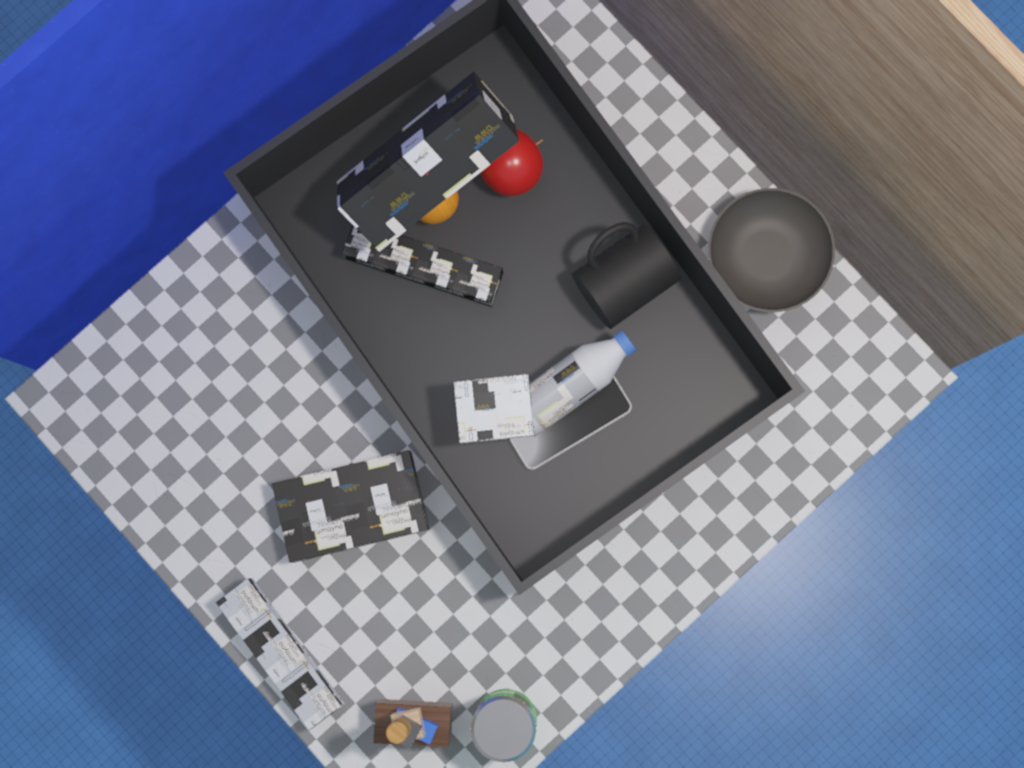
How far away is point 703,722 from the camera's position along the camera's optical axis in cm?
254.2

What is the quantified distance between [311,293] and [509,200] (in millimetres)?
288

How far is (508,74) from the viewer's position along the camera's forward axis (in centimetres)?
197.7

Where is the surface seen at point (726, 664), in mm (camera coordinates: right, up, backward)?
(345, -452, -2551)

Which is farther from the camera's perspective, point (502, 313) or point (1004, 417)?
point (1004, 417)

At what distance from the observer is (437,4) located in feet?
7.684

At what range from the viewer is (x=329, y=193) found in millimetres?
1966

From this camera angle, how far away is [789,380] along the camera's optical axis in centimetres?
180.8

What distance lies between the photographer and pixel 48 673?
2578 millimetres

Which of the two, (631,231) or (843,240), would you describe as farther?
(843,240)

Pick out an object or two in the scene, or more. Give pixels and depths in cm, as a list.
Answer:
- box [428, 266]: 191.3 cm
- bottle [576, 379]: 185.7 cm

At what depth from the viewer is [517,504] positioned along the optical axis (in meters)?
1.917

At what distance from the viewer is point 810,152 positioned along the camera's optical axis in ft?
6.634

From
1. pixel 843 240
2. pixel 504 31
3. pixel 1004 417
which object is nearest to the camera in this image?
pixel 504 31

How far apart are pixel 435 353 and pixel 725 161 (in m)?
0.430

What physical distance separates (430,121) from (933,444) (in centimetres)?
116.7

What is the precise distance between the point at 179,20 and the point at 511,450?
631 mm

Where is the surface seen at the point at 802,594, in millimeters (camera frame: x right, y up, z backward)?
(470, -340, -2561)
